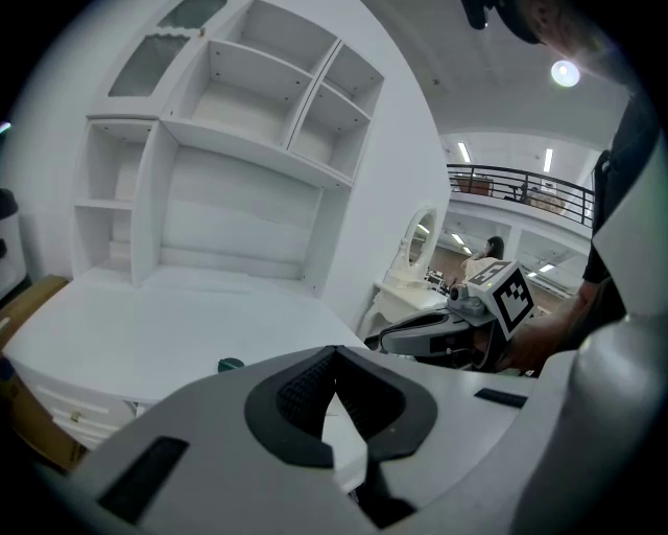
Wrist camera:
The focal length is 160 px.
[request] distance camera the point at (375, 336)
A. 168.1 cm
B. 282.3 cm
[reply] A
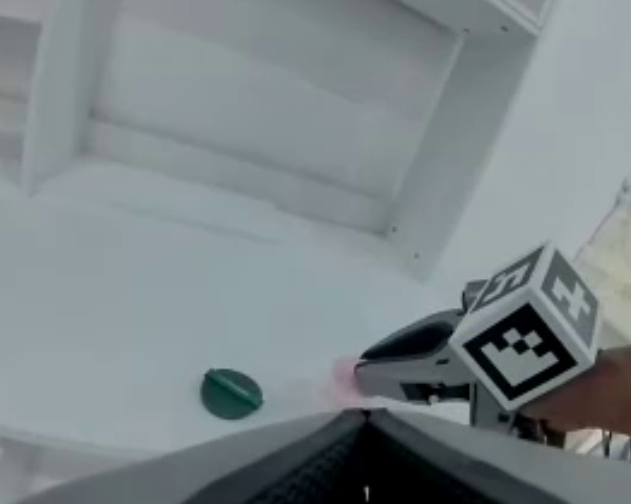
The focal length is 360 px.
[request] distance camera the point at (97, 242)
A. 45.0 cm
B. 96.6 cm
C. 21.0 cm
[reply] A
